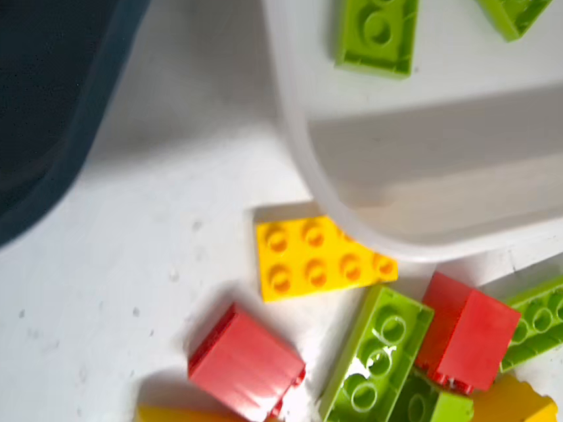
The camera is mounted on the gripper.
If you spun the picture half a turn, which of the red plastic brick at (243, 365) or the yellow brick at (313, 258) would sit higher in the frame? The red plastic brick
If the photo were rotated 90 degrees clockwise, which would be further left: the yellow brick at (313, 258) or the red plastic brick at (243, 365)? The red plastic brick
